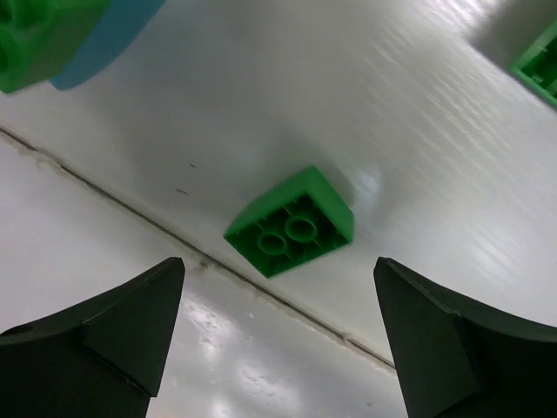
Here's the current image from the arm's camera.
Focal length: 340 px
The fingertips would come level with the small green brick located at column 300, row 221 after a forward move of 1.2 centimeters.
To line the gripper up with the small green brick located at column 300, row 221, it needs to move 1.0 centimeters right.
